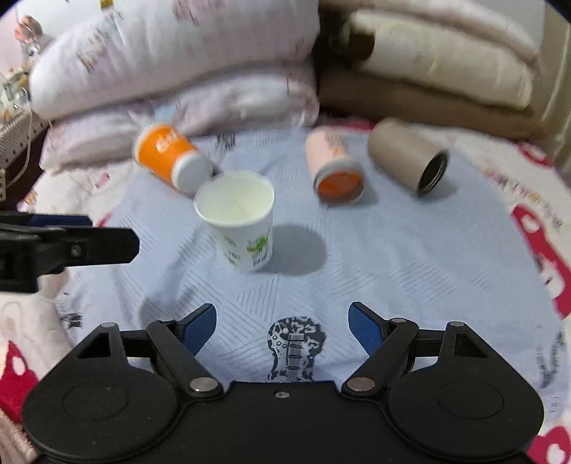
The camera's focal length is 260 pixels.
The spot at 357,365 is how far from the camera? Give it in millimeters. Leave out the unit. 209
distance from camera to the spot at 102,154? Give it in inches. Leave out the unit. 18.1
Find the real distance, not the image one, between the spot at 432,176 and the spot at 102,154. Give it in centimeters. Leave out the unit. 62.9
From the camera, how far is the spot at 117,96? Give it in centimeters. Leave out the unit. 38.2
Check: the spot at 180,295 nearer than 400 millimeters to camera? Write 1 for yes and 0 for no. 1
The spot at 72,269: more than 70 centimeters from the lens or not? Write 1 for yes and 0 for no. 0
